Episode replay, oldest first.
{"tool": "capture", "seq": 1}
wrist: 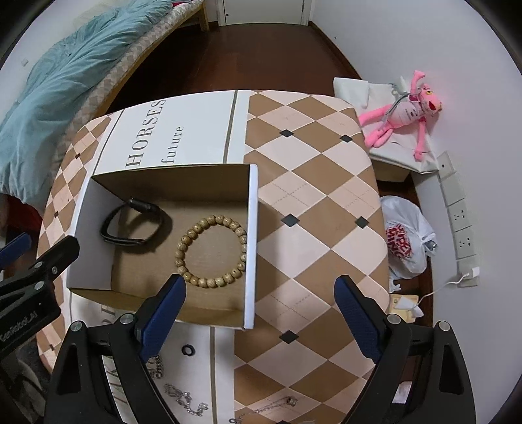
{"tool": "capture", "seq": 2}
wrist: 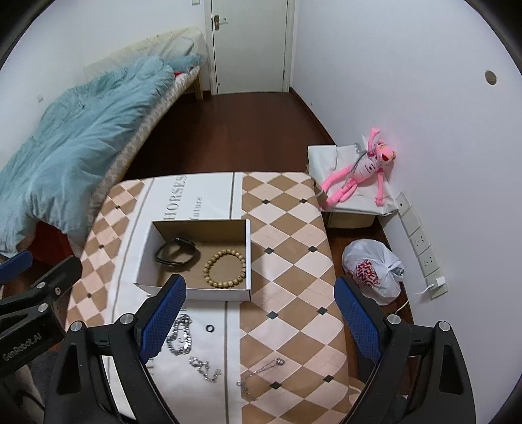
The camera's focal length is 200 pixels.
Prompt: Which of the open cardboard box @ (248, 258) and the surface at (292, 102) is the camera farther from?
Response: The surface at (292, 102) is farther.

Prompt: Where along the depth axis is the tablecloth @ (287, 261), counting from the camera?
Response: The tablecloth @ (287, 261) sits about 35.6 cm away.

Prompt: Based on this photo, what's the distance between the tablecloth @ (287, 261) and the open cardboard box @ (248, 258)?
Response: Best guess: 9.9 cm.

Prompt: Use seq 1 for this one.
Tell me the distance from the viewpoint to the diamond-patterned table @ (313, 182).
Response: Around 22.1 cm.

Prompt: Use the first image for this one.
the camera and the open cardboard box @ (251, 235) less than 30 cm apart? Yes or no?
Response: Yes

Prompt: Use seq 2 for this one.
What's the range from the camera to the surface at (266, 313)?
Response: Close to 30.1 cm.

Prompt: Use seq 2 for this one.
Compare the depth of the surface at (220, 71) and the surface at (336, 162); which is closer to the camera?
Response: The surface at (336, 162), by the look of it.

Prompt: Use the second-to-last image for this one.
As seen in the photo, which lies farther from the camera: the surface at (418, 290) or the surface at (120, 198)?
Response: The farther one is the surface at (418, 290).

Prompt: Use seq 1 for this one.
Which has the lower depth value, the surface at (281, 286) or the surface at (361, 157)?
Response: Looks like the surface at (281, 286).

